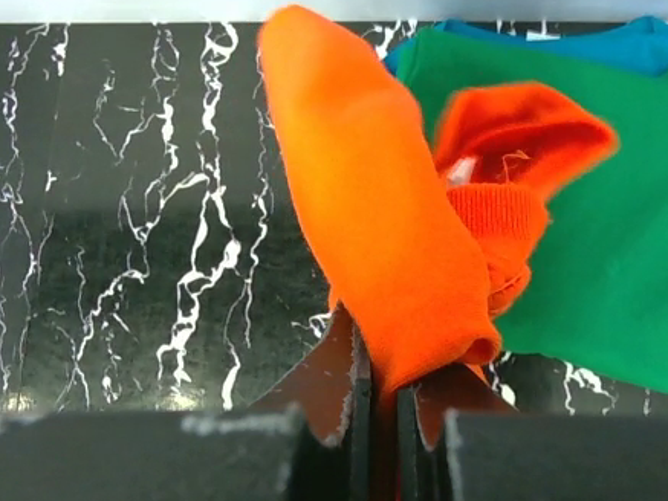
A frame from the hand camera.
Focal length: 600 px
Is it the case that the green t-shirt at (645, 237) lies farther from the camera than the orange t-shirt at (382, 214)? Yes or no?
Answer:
yes
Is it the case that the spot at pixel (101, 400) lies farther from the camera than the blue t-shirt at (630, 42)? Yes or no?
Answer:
yes
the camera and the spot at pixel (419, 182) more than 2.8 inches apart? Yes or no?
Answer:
yes
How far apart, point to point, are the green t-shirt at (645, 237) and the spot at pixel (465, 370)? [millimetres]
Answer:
Around 327 millimetres.
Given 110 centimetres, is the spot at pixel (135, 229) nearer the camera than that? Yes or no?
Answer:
yes
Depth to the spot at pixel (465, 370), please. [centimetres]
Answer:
It's roughly 9.2 centimetres from the lens.
